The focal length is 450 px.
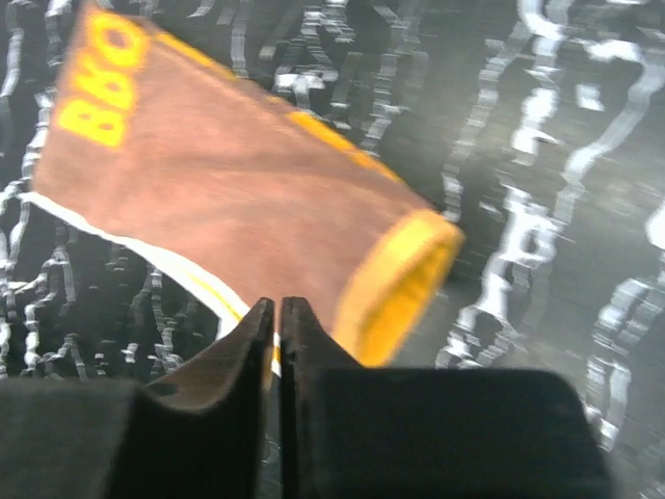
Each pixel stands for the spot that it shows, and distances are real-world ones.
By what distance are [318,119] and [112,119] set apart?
12.1 cm

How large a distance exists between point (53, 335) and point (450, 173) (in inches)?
12.34

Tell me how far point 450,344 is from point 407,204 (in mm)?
88

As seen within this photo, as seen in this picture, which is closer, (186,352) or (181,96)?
(181,96)

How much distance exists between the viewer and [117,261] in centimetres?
30.2

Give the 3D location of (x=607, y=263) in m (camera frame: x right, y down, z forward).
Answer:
(0.125, 0.007, 0.213)

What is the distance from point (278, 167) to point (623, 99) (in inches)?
6.21

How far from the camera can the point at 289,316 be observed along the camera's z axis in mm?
118

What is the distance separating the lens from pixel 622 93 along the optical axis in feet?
0.662

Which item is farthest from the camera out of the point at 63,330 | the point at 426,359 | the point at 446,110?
the point at 63,330

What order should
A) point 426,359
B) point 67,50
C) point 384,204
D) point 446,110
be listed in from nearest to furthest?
point 384,204, point 446,110, point 426,359, point 67,50

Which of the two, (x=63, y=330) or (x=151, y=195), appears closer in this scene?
(x=151, y=195)

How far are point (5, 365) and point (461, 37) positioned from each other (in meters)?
0.416

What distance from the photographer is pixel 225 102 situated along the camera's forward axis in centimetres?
24.1

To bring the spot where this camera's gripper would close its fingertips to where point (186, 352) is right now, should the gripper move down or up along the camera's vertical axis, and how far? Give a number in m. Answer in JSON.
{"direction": "down", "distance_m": 0.051}

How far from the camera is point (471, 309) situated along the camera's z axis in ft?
0.771

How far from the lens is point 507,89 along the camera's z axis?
21.5 centimetres

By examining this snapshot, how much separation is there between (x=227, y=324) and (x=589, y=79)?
229mm

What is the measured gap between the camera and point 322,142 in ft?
0.760

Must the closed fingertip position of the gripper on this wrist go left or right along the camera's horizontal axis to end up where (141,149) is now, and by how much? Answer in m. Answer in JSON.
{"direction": "left", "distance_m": 0.093}

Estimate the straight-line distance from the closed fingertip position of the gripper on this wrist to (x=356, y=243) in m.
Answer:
0.069

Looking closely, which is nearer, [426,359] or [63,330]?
[426,359]

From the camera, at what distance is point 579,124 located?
8.20 inches

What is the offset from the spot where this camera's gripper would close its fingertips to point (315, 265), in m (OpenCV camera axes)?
(0.009, -0.010, 0.085)

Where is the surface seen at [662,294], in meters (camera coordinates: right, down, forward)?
(0.146, 0.020, 0.209)

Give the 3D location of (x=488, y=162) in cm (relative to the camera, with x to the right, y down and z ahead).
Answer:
(7.5, -4.2, 22.2)

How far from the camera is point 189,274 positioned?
275mm
